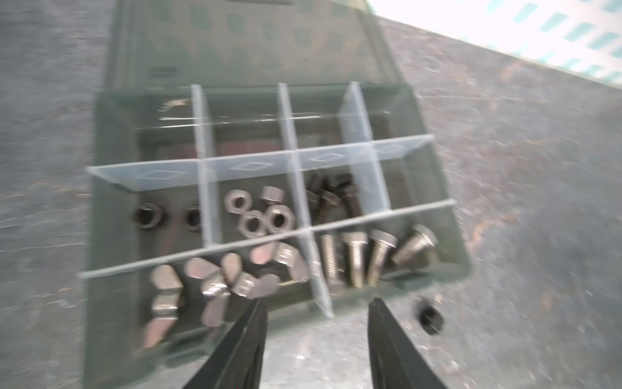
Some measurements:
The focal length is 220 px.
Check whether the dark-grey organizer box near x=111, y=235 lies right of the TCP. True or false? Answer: false
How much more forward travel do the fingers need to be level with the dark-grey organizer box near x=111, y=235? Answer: about 2.8 in
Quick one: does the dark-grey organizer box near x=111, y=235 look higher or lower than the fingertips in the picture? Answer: higher
